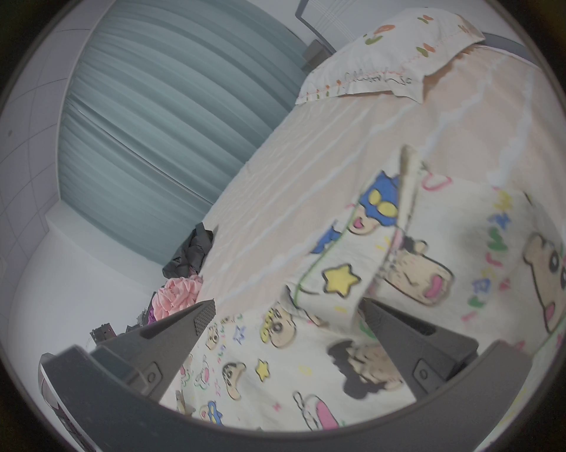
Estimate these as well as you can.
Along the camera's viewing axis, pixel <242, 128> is 1110 mm out.
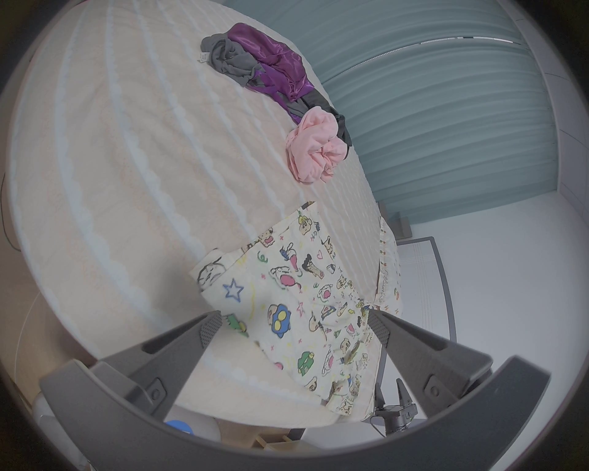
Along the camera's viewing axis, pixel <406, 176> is 1271 mm out.
